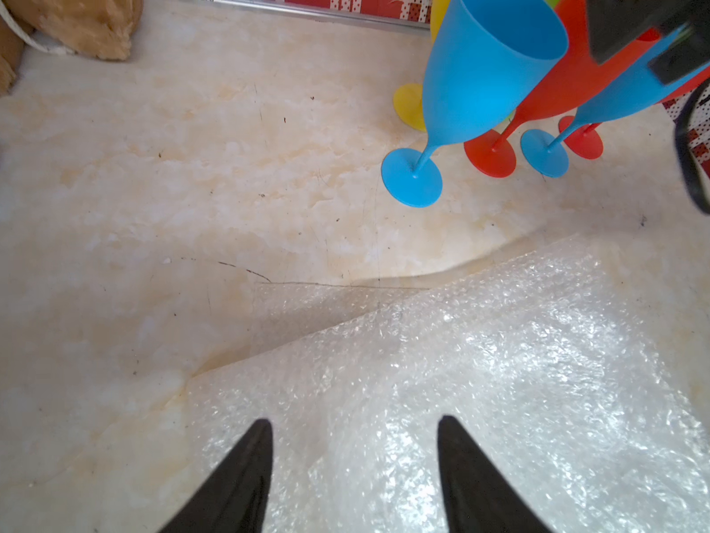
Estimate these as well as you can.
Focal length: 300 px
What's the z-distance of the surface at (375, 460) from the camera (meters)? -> That's 0.222 meters.
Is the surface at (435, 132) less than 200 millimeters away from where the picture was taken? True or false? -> False.
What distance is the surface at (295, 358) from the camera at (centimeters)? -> I'd say 24.2 centimeters.
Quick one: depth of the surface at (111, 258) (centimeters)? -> I'd say 24.2 centimeters.
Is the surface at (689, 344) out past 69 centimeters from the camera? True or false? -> False.
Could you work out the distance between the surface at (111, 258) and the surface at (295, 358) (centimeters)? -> Around 16.9 centimeters, point to point.
